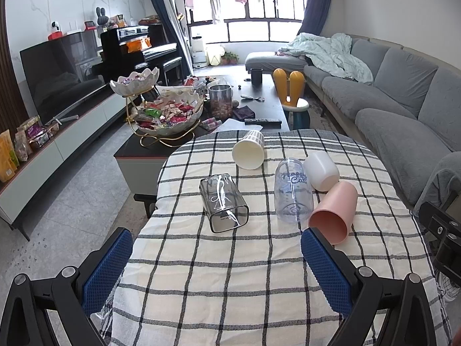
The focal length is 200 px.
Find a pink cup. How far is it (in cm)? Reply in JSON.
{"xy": [339, 205], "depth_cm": 27.9}
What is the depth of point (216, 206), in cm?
32.8
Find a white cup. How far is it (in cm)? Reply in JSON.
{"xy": [247, 153], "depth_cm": 45.6}
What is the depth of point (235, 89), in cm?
129.1
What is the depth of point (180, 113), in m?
0.777
